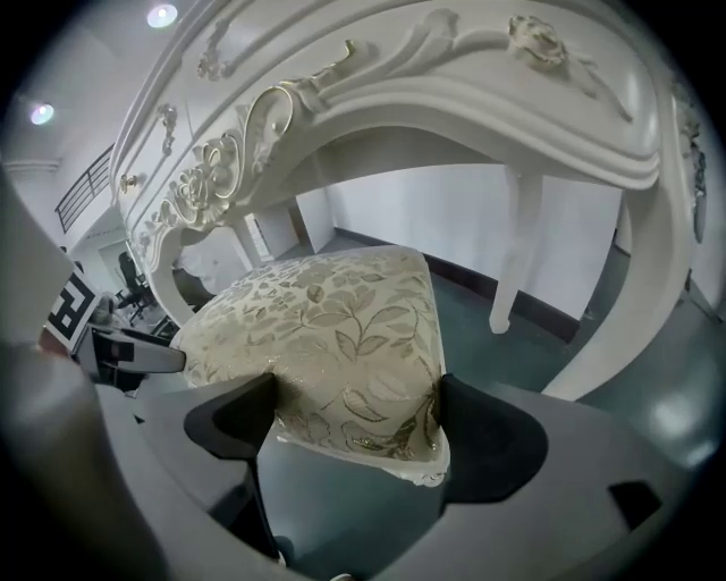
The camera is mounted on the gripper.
point (266, 252) distance from lens: 1.810 m
spatial distance point (497, 295) to point (266, 252): 2.100 m
point (469, 236)–point (329, 331) distance: 0.806 m
